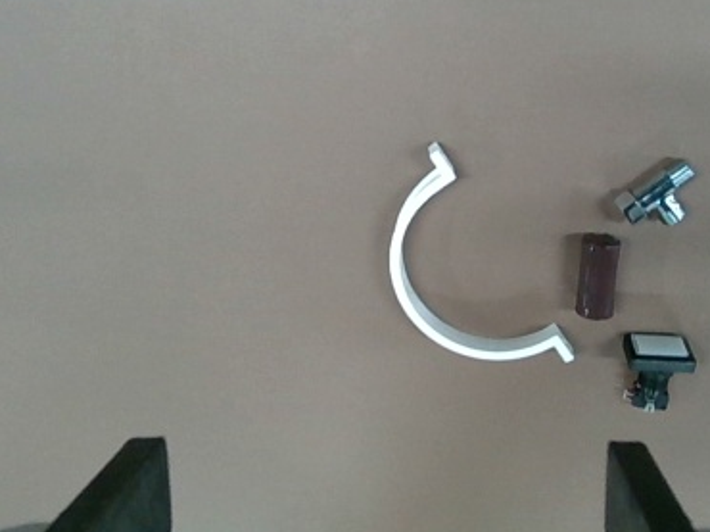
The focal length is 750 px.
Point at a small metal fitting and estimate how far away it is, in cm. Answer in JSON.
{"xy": [651, 198], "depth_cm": 54.3}
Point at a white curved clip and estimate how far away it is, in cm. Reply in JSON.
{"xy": [549, 338], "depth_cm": 58.0}
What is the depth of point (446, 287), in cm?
59.5
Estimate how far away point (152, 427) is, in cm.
64.5
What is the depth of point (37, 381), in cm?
63.8
